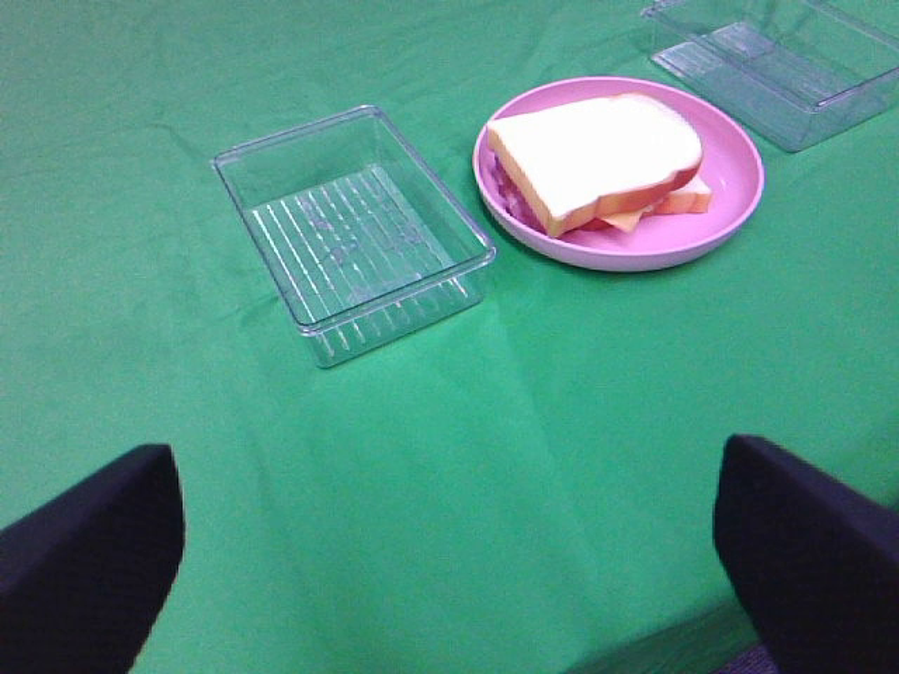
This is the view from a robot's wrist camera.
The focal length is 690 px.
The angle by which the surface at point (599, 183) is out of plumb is 81 deg.
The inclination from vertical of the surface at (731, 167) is 47 deg.
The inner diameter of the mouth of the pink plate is 194 mm.
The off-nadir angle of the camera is 38 deg.
